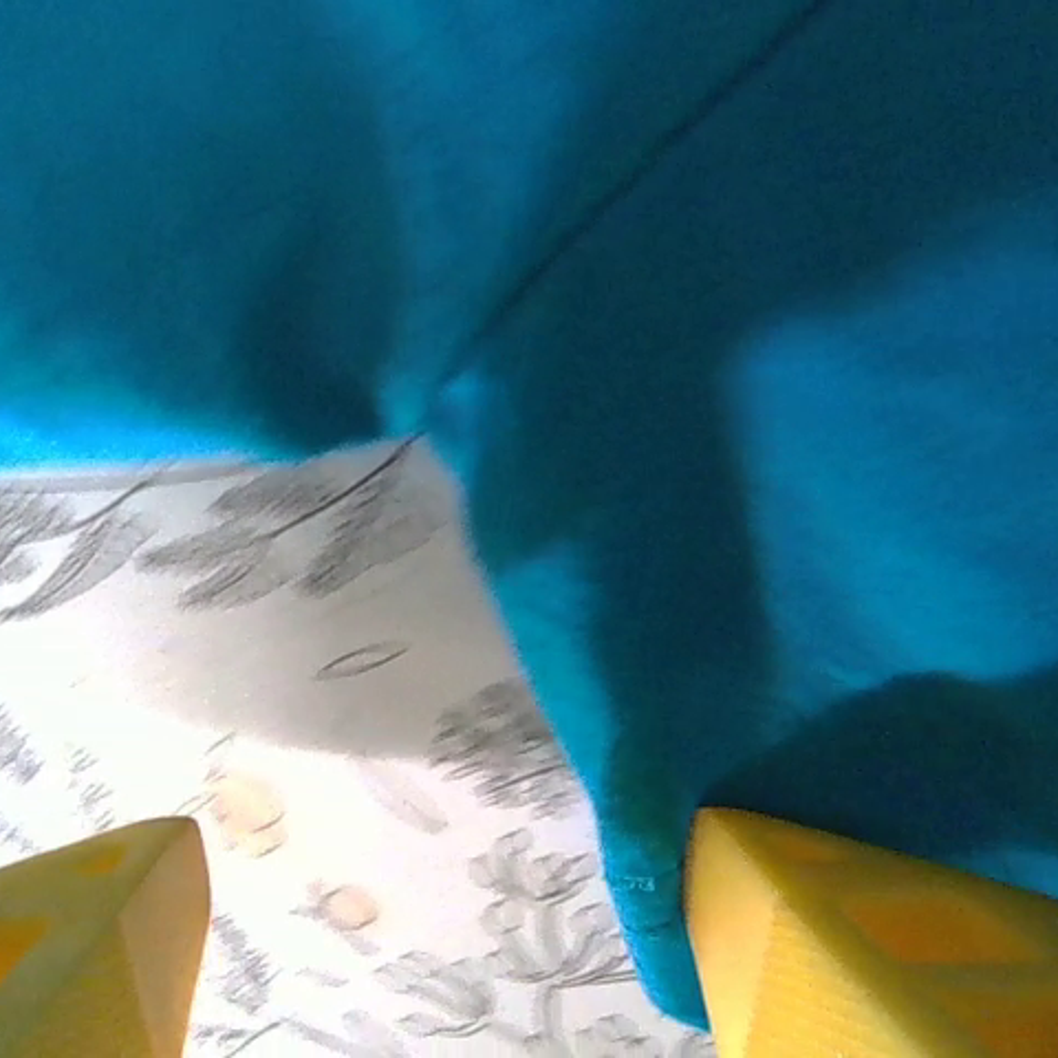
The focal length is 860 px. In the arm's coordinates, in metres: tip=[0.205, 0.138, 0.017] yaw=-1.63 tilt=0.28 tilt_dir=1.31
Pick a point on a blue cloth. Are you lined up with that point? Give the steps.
Blue cloth: at (746, 292)
Where the gripper would land: (467, 799)
Offset right in the image ≈ 0.025 m
Offset up in the image ≈ 0.059 m
Image right, in the arm's axes = (cos(yaw), sin(yaw)) = (cos(-1.63), sin(-1.63)) = (-0.059, -0.998)
Image up, in the arm's axes = (-sin(yaw), cos(yaw)) = (0.998, -0.059)
Move = offset right × image right + offset up × image up = 0.025 × (-0.059, -0.998) + 0.059 × (0.998, -0.059) = (0.057, -0.028) m
New position = tip + move = (0.205, 0.138) + (0.057, -0.028) = (0.262, 0.110) m
Length of the move = √(0.057² + (-0.028)²) = 0.064 m
Lined up (within 0.02 m)? 0.064 ≥ 0.02, so no
